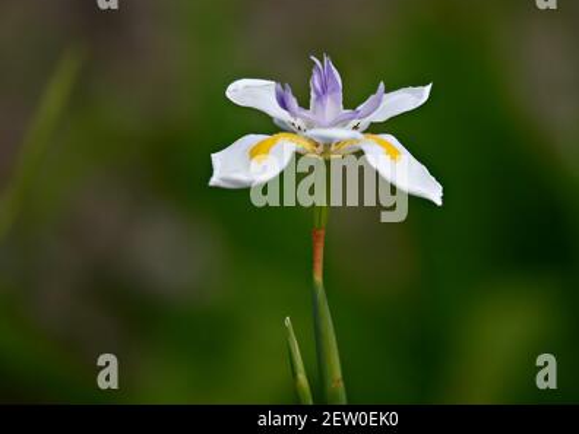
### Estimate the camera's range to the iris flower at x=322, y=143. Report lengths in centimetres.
~51.4cm

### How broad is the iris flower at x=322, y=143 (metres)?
~0.073m

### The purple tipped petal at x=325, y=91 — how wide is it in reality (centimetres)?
~1.0cm

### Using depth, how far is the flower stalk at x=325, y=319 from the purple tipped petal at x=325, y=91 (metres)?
~0.076m

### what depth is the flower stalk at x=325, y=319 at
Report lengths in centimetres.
~50.6cm

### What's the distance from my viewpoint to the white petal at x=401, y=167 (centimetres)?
~49.6cm

